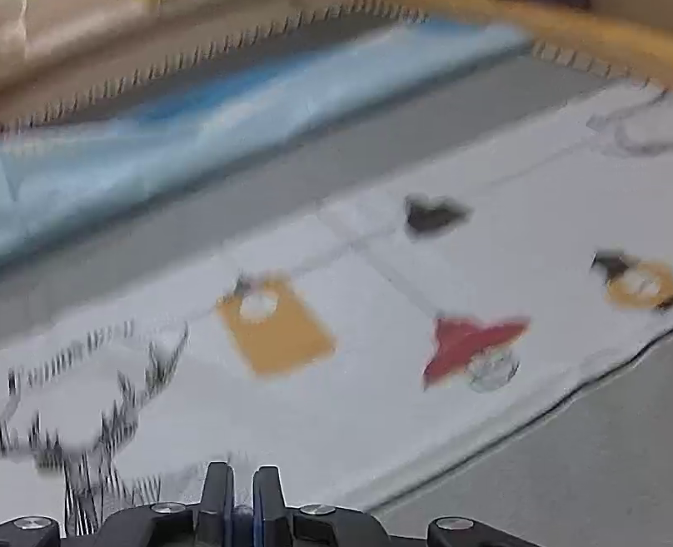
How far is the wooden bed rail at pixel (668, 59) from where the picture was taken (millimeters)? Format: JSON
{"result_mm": 622}

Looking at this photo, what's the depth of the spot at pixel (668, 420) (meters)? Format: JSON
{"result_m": 0.30}

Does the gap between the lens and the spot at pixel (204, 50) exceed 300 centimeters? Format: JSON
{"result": false}

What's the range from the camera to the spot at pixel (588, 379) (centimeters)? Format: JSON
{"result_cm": 34}

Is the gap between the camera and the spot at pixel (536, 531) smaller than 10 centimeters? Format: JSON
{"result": false}

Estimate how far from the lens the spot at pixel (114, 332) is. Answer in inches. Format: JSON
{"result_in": 19}

